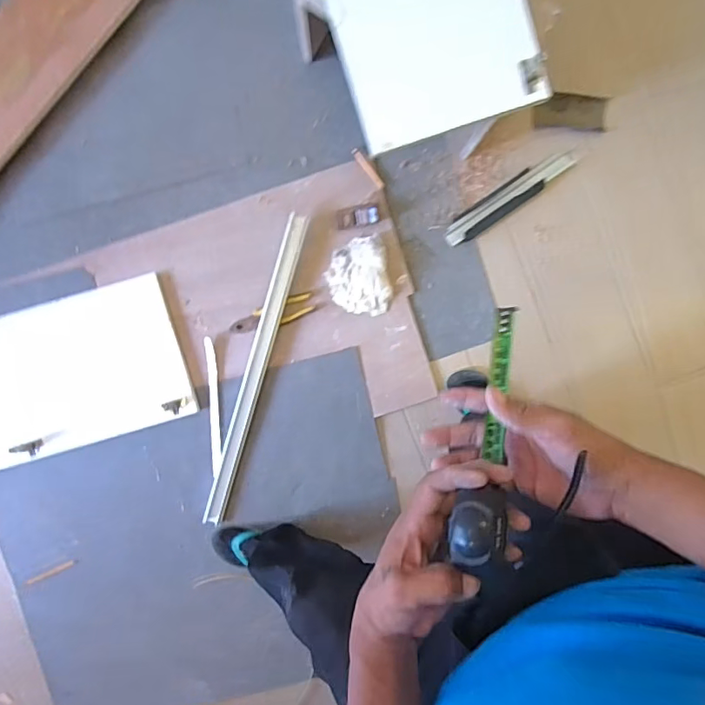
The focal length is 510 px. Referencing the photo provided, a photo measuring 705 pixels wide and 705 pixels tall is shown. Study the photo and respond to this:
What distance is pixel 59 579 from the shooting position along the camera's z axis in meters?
1.215

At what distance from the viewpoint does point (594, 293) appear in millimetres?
1256

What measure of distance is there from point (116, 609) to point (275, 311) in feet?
2.822

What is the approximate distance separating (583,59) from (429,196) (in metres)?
0.474

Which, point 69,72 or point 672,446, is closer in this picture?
point 69,72

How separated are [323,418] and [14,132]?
3.105 ft

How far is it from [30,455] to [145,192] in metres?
0.673

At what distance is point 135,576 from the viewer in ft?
4.115

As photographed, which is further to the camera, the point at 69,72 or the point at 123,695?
the point at 123,695

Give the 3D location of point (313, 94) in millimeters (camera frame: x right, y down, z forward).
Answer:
(-91, -585, 1181)

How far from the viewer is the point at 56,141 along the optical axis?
3.819ft

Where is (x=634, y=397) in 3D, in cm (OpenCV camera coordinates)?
(69.9, 11.5, 127.6)

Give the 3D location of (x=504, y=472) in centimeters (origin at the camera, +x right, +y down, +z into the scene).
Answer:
(12.1, 9.7, 40.6)

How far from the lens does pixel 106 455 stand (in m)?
1.194

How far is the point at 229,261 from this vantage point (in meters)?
1.200

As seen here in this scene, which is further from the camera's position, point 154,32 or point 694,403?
point 694,403

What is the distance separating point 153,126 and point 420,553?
45.63 inches

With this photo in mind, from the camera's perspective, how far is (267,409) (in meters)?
1.210

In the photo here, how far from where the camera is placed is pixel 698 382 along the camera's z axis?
1.274m

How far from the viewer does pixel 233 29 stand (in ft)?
3.765

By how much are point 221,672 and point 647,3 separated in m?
1.885
